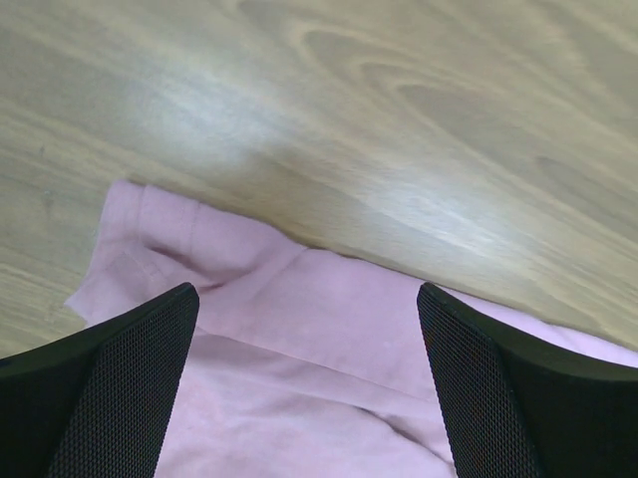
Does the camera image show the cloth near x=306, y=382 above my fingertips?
No.
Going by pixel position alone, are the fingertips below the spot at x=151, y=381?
No.
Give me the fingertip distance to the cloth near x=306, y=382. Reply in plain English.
Straight-line range from the fingertips to the cloth near x=306, y=382: 4.3in.
